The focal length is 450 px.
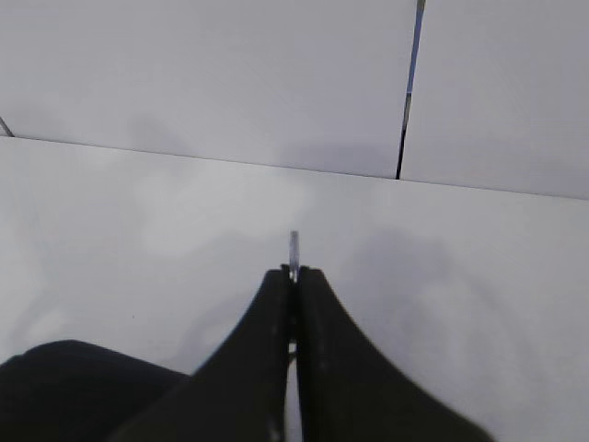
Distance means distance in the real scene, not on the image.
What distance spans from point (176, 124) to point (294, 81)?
12.7 centimetres

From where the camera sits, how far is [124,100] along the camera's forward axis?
0.392 metres

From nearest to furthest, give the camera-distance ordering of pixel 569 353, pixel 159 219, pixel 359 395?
pixel 359 395, pixel 569 353, pixel 159 219

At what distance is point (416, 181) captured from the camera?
0.382 metres

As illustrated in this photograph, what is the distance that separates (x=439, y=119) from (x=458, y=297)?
12.6cm

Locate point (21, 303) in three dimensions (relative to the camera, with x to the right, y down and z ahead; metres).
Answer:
(-0.201, 0.073, 0.333)

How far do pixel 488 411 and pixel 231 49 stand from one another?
0.932 ft

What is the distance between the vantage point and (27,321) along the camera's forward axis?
0.323 meters

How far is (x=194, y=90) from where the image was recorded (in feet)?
1.188

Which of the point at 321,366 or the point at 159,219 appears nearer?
the point at 321,366

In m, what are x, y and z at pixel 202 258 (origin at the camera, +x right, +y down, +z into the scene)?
(-0.072, 0.042, 0.349)

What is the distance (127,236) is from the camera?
0.370 metres

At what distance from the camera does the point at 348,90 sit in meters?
0.325

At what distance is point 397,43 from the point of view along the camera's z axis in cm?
28.8

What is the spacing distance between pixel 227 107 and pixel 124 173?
4.99 inches

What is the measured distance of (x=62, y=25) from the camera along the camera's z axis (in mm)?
344

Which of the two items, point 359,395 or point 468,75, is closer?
point 359,395

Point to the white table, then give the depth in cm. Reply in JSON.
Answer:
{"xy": [139, 222], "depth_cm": 37.9}
